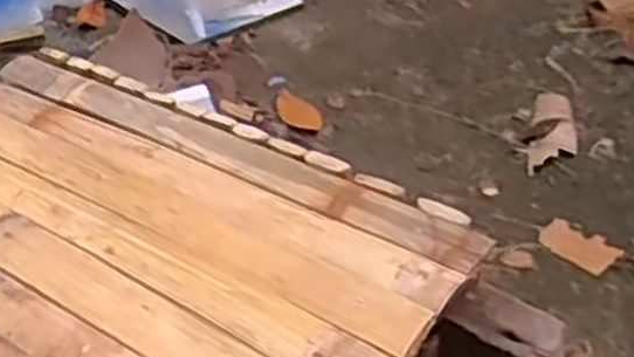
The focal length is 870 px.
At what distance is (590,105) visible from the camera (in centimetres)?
163.4

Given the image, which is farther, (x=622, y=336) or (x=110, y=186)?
(x=622, y=336)

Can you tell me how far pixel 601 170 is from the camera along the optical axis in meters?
1.476

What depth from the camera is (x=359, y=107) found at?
1.550m

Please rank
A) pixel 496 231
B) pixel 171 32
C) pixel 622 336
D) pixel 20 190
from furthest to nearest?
pixel 171 32, pixel 496 231, pixel 622 336, pixel 20 190

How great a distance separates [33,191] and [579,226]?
1.000m

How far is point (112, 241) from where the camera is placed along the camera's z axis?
48.9 cm

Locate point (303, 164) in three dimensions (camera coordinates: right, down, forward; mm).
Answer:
(-10, -9, 556)

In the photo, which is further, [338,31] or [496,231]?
[338,31]

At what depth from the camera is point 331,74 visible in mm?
1659

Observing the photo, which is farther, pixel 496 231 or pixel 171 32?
pixel 171 32

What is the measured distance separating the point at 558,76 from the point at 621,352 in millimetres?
663

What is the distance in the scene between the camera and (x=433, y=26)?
1795mm

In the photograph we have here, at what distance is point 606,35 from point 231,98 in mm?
807

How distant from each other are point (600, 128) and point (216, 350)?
4.187 feet

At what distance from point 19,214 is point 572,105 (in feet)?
4.215

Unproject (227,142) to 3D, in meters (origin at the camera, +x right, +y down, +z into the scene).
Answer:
(-0.060, -0.024, 0.573)

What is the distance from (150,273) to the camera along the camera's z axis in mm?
471

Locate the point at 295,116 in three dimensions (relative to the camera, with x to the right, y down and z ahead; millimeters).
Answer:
(-39, -106, 1491)

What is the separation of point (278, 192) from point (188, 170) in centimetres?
6.1

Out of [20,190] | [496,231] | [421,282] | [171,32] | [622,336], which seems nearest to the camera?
[421,282]

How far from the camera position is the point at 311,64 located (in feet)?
5.460

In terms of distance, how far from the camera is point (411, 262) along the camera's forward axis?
48.5 cm
